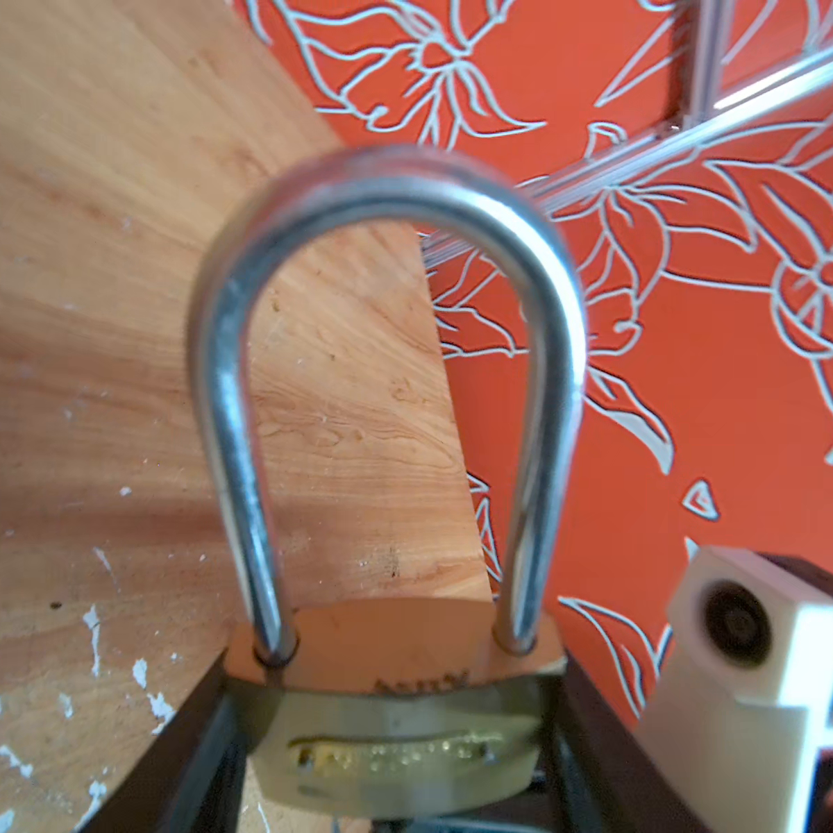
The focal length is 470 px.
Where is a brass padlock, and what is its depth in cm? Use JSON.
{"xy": [390, 727], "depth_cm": 7.4}
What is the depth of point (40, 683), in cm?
15.3
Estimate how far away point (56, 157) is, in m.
0.210
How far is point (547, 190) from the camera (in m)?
0.695
